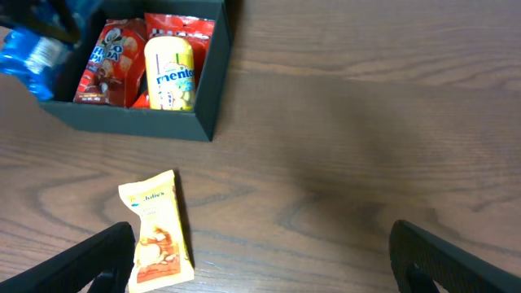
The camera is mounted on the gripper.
Does the TCP fall short of the yellow packet located at (164, 268) after 2.1 inches along its heading? Format: JSON
=> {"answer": true}
Is it a move to the right to line the TCP up with the blue packet located at (33, 53)? Format: JSON
=> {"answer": false}
How much lateral travel brings the tool tip in line with the yellow packet located at (164, 268) (inches)? Format: JSON Positive means right.
=> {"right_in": -4.0}
How far away along the pointing direction is the blue packet located at (33, 53) from the gripper fingertips (inches)? Format: JSON
=> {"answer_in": 7.2}
